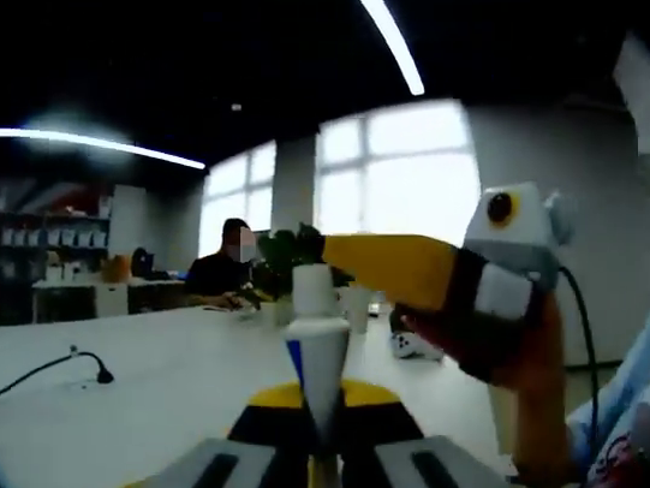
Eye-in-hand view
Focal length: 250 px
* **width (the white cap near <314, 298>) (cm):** 1.5
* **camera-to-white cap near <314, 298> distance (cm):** 8.8
